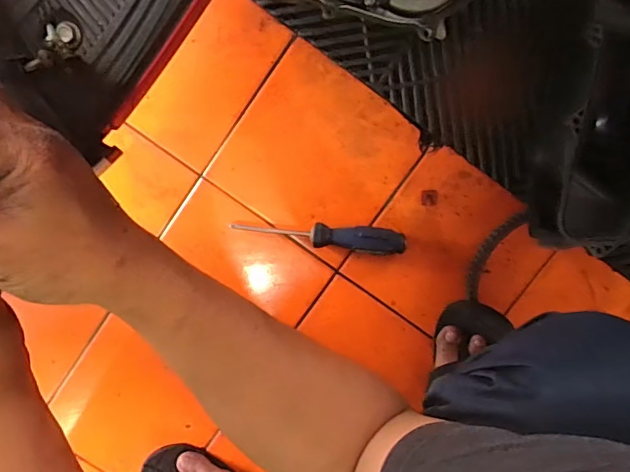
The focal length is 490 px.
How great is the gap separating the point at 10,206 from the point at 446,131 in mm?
492

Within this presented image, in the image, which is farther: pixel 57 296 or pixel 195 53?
pixel 195 53

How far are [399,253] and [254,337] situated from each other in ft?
1.07

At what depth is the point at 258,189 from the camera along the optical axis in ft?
1.98

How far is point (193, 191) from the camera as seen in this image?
0.60 m

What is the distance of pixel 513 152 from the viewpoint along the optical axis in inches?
23.14

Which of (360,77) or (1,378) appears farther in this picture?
(360,77)

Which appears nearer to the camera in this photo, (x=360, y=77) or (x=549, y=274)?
(x=360, y=77)

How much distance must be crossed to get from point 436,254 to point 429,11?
0.916 feet

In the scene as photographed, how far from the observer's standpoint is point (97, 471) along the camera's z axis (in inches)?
26.05

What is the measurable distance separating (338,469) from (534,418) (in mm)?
119

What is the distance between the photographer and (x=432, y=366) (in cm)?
62.0

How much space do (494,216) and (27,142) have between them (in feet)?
1.65

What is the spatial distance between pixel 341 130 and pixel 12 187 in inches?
16.60

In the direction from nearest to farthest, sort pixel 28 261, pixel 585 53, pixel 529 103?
pixel 28 261
pixel 585 53
pixel 529 103

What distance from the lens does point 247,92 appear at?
0.58 m

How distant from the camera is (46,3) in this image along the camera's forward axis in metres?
0.29

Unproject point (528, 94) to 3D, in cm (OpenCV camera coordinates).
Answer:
(25.0, -16.5, 57.3)

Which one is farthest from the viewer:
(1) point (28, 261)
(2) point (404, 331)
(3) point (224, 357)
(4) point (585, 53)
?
(2) point (404, 331)

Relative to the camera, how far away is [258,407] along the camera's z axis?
303 millimetres

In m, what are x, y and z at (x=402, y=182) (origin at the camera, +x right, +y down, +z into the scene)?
(0.106, -0.066, 0.595)

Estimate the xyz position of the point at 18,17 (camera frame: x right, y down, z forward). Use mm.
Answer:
(-176, -129, 294)

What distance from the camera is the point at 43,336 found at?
632 millimetres
